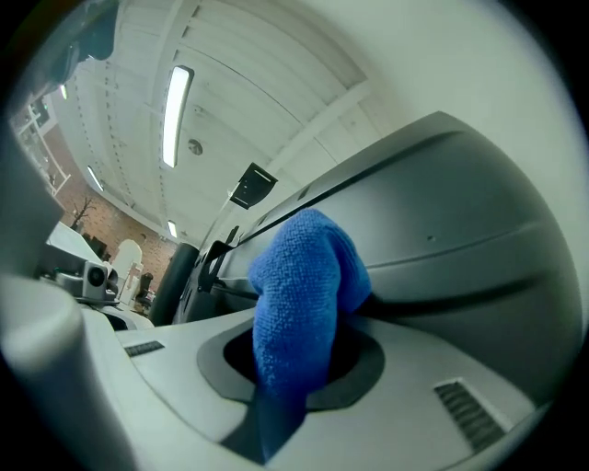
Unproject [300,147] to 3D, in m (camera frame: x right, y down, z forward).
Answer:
(0.065, -0.865, 1.232)

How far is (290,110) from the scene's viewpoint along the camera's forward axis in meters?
0.97

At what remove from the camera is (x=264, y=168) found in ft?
5.06

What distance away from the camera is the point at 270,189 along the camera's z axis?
1.691ft

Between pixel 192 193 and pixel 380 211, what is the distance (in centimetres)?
318.9

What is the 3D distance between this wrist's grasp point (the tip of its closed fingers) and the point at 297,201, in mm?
182

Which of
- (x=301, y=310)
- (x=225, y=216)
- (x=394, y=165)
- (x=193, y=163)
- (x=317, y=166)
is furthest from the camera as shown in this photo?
(x=225, y=216)

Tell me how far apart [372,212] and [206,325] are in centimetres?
14.8

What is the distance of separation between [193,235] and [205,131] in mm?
3739

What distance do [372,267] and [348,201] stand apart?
0.08 meters

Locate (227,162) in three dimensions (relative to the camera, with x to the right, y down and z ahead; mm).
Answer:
(-860, -956, 1591)

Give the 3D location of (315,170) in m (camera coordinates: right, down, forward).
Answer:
(0.226, -0.688, 1.382)

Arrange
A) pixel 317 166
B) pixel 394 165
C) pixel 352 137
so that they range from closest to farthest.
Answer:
1. pixel 394 165
2. pixel 352 137
3. pixel 317 166

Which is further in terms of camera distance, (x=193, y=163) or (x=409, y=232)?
(x=193, y=163)

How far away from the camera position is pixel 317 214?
6.9cm

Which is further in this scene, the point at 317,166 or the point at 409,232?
the point at 317,166

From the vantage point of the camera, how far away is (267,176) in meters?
0.46

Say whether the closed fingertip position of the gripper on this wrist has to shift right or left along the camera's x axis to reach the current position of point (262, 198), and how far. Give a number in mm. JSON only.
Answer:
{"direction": "left", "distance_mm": 123}

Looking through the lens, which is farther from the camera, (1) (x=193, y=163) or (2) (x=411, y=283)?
(1) (x=193, y=163)

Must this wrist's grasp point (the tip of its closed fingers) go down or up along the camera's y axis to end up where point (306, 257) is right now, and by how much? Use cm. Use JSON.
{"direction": "up", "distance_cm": 4.4}

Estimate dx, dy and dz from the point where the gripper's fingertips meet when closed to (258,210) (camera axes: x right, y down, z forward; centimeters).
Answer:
(-57.5, -46.7, 209.9)

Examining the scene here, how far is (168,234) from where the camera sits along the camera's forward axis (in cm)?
355.7

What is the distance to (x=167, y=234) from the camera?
3513 mm

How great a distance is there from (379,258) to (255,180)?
1.606 ft

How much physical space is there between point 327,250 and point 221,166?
213.2cm

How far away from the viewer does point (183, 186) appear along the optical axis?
2.25 meters

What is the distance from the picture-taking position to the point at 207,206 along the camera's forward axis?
259.1cm
